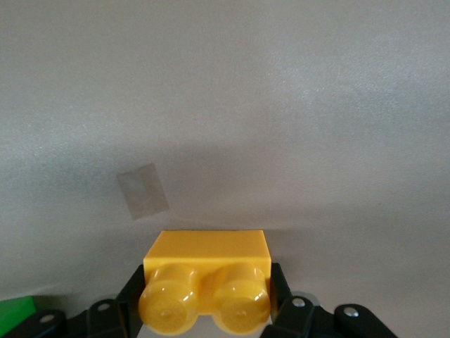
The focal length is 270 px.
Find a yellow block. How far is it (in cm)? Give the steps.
Pixel: (205, 264)
Endpoints: (146, 283), (269, 282)
Size in pixels = sqrt((269 - 146)^2 + (283 - 282)^2) = 123 px
Real size: about 5.9 cm
Depth = focal length * real size / size in pixels = 270 * 5.9 / 123 = 13.0 cm
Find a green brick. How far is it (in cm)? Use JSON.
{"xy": [14, 313], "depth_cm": 16.3}
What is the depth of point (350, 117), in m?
0.161
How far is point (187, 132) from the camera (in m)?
0.161
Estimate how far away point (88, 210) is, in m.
0.168
